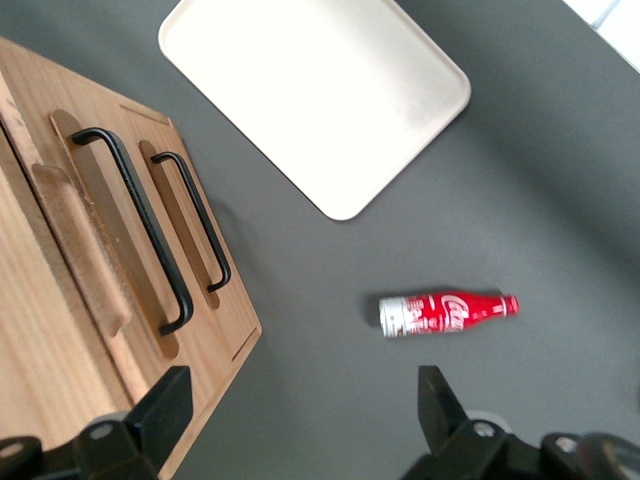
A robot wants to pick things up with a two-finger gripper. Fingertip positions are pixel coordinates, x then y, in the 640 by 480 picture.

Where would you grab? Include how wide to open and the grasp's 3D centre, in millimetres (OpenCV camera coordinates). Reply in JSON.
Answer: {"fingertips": [[445, 284], [446, 332]], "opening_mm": 71, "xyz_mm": [174, 98, 552]}

